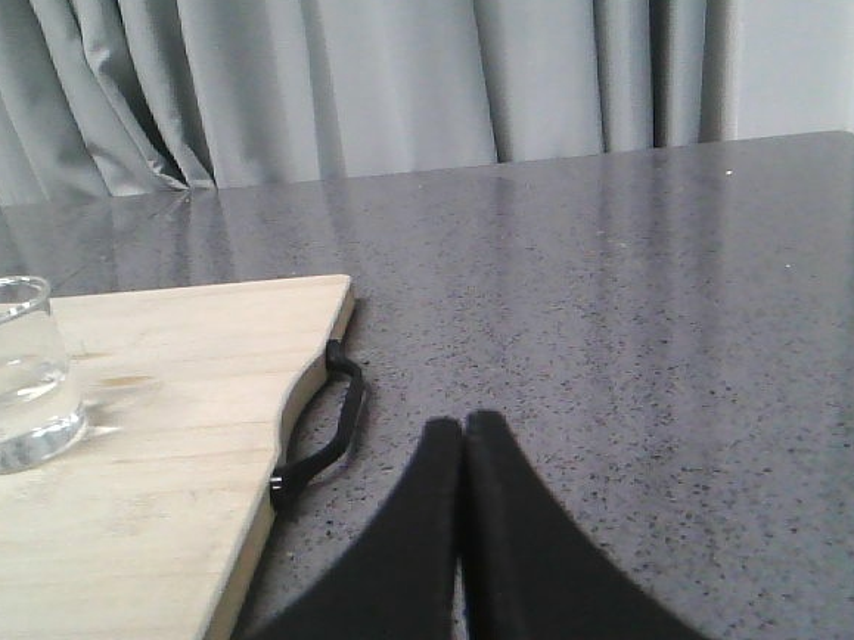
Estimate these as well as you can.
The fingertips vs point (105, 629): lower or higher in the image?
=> Higher
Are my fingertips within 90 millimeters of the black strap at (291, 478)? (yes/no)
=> No
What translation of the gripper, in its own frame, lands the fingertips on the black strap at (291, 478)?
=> 63 millimeters to the left; 90 millimeters down; 119 millimeters forward
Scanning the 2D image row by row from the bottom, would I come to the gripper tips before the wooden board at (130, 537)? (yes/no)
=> No
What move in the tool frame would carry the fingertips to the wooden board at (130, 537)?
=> 106 millimeters to the left; 87 millimeters down; 87 millimeters forward
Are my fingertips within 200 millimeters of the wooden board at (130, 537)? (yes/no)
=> Yes
